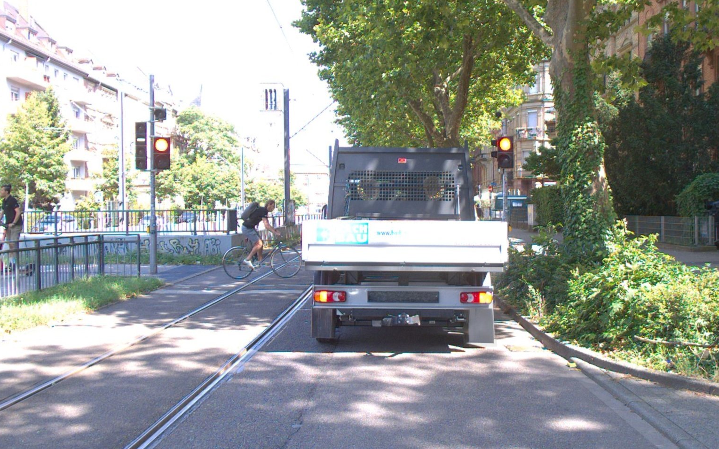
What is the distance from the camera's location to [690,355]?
6857 mm

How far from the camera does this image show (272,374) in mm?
7249

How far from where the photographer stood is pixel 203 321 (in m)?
10.7

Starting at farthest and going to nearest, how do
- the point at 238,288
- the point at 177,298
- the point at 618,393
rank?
1. the point at 238,288
2. the point at 177,298
3. the point at 618,393

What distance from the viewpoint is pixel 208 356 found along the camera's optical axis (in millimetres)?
8082

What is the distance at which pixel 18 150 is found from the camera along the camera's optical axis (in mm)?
48479

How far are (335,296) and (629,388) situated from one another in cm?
315

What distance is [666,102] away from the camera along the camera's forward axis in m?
26.7

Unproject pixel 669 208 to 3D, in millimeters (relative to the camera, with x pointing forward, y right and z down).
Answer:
(27902, 11643, -572)

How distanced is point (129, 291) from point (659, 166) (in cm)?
1983

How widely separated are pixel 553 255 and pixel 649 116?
18.1 meters

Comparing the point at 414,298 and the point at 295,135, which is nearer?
the point at 414,298

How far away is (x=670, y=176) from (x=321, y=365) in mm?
22720

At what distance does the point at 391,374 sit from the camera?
7401 mm

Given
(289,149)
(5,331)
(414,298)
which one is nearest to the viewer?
(414,298)

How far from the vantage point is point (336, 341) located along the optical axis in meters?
8.70

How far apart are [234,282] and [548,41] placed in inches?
317

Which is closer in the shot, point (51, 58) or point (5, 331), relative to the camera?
point (5, 331)

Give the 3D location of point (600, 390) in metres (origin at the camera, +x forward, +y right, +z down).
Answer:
(6.53, 2.10, 1.38)

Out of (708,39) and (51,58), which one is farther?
(51,58)

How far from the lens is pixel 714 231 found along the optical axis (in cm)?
2265

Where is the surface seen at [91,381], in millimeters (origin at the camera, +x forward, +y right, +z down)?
(6922, -2379, 1337)

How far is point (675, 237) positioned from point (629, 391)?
23270 mm
